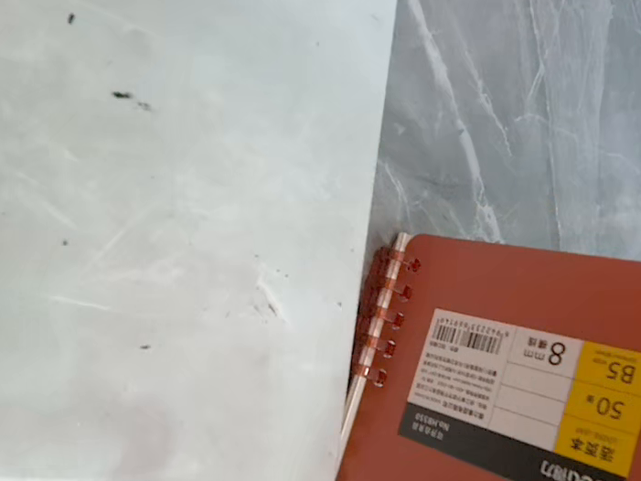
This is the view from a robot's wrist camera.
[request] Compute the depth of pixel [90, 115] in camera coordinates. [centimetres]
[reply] approximately 16.3 centimetres
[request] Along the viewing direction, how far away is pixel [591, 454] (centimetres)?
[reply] approximately 14.4 centimetres
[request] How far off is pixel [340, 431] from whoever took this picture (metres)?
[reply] approximately 0.208 metres
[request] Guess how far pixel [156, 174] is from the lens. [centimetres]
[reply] approximately 17.2 centimetres
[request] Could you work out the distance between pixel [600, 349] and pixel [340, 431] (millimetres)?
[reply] approximately 93 millimetres
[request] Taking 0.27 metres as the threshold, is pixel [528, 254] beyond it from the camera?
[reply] no
